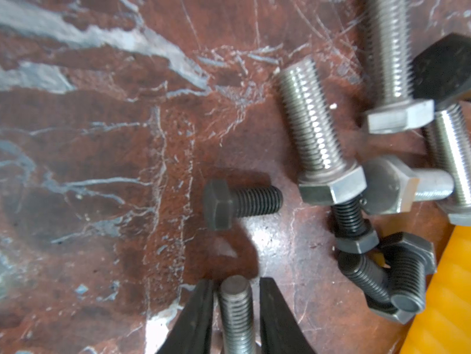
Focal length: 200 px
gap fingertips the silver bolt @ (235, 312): 0.9 centimetres.
